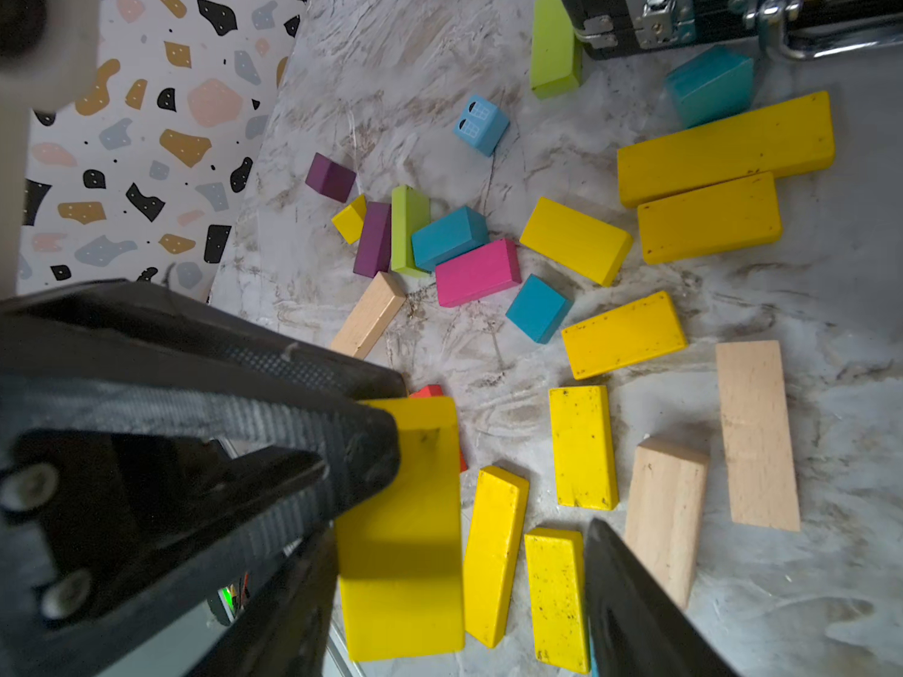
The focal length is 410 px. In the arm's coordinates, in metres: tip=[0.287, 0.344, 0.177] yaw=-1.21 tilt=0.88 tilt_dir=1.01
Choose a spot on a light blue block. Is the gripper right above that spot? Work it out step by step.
Light blue block: at (709, 84)
Where the gripper would land: (463, 543)
Gap right in the image ≈ 0.055 m
Gap up in the image ≈ 0.162 m
Image right, in the arm's axes = (cos(yaw), sin(yaw)) = (cos(-1.21), sin(-1.21)) = (0.353, -0.936)
Image up, in the arm's axes = (-sin(yaw), cos(yaw)) = (0.936, 0.353)
Move = gap right · image right + gap up · image up = 0.055 · (0.353, -0.936) + 0.162 · (0.936, 0.353) = (0.171, 0.006) m
Goal = tip + move = (0.287, 0.344) + (0.171, 0.006) = (0.458, 0.350) m
Distance to move = √(0.171² + 0.006²) = 0.171 m
Lined up (within 0.02 m)? 0.171 ≥ 0.02, so no
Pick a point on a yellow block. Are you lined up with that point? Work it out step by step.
Yellow block: at (778, 140)
Where the gripper would land: (463, 543)
Gap right in the image ≈ 0.077 m
Gap up in the image ≈ 0.140 m
Image right, in the arm's axes = (cos(yaw), sin(yaw)) = (cos(-1.21), sin(-1.21)) = (0.353, -0.936)
Image up, in the arm's axes = (-sin(yaw), cos(yaw)) = (0.936, 0.353)
Move = gap right · image right + gap up · image up = 0.077 · (0.353, -0.936) + 0.140 · (0.936, 0.353) = (0.158, -0.023) m
Goal = tip + move = (0.287, 0.344) + (0.158, -0.023) = (0.445, 0.321) m
Distance to move = √(0.158² + (-0.023)²) = 0.160 m
Lined up (within 0.02 m)? 0.160 ≥ 0.02, so no
